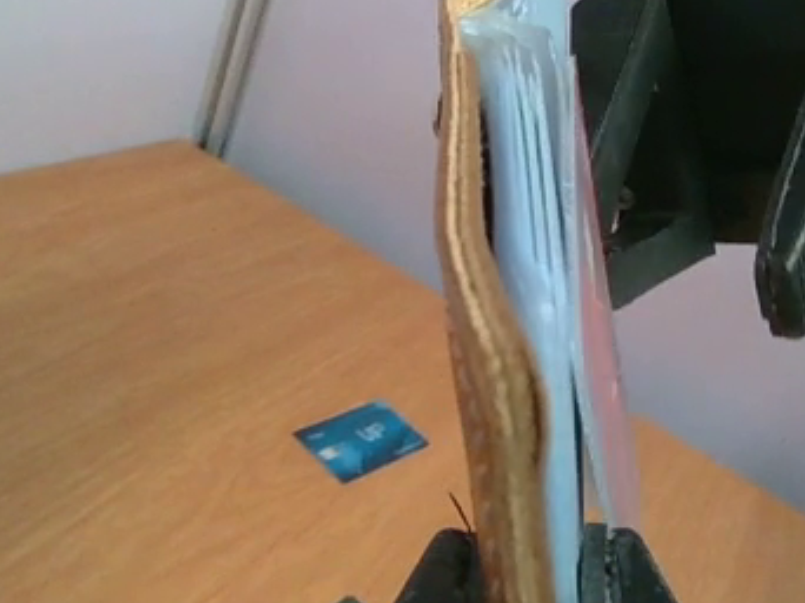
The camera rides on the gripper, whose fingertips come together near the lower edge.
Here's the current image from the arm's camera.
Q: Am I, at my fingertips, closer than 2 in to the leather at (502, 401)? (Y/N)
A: Y
